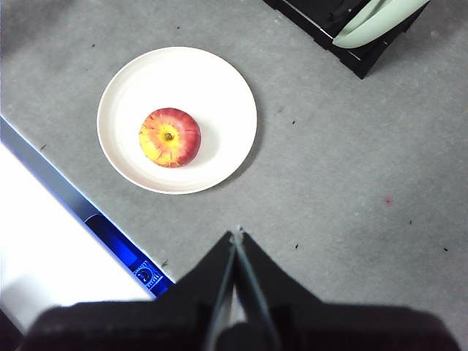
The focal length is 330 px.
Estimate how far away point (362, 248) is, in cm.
40.8
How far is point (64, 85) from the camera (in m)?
0.45
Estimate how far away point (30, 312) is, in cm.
37.1
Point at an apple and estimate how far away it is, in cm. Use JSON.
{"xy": [170, 136], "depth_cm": 37.4}
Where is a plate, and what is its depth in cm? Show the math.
Position in the image: (220, 88)
Endpoints: (96, 120), (257, 120)
Span in pixels = 257 - 96 = 161 px
Actual span ≈ 20.1 cm
Depth = focal length · actual span / span in pixels = 330 · 20.1 / 161 = 41.2 cm
